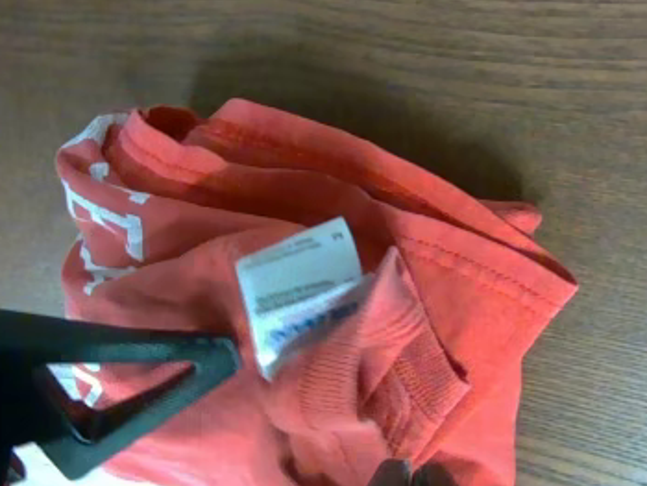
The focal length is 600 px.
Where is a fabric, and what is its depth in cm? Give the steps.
Location: (191, 189)
Opposite edges: (66, 265), (514, 414)
Size in the image = sqrt((514 - 66)^2 + (414 - 265)^2) = 472 px
True size ≈ 18.0 cm
Depth = focal length * true size / size in the image = 600 * 18.0 / 472 = 22.9 cm
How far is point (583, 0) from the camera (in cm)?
20.6
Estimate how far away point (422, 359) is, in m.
0.183
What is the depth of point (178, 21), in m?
0.257
